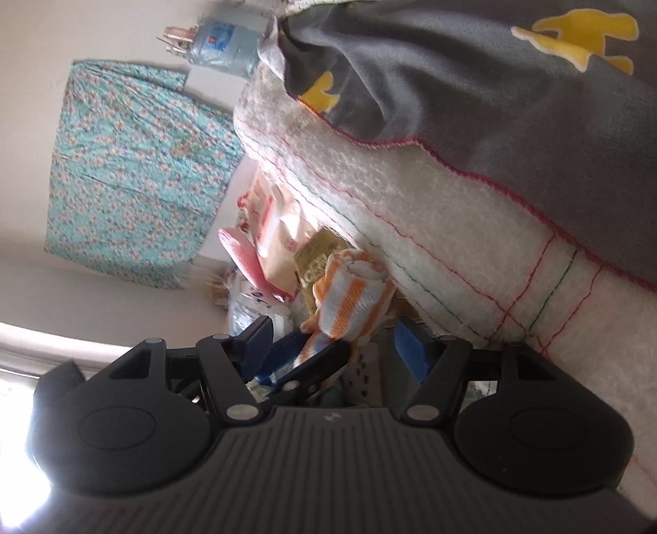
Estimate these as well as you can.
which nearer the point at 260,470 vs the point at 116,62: the point at 260,470
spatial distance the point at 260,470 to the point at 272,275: 24.8 centimetres
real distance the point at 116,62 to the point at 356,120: 175.2 centimetres
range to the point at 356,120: 15.8 centimetres
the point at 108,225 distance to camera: 153.4 centimetres
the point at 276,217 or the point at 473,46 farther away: the point at 276,217
